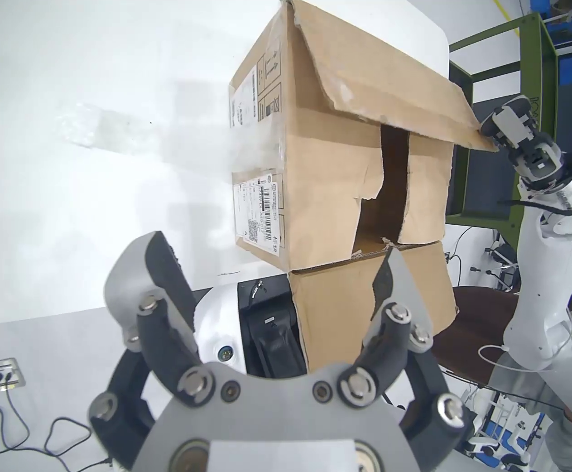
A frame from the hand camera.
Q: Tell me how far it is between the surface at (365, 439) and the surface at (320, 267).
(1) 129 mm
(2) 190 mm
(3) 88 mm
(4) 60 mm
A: 2
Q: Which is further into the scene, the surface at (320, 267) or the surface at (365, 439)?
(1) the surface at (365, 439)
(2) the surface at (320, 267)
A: 2
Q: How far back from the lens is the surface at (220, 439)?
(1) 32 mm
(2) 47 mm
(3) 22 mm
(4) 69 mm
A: 2
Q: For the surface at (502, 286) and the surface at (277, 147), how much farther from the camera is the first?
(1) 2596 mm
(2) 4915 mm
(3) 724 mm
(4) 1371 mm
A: 1
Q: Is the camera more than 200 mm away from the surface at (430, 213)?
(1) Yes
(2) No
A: 1
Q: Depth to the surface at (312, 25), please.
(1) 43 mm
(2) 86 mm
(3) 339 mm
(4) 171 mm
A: 4
